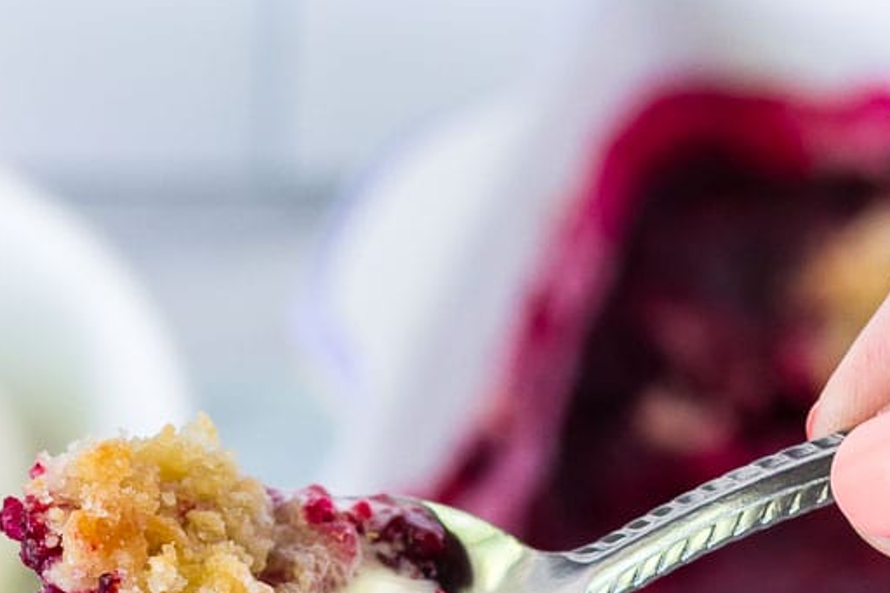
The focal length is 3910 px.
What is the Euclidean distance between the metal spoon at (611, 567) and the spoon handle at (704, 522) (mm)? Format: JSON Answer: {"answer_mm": 13}
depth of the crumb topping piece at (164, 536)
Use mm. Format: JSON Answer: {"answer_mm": 404}
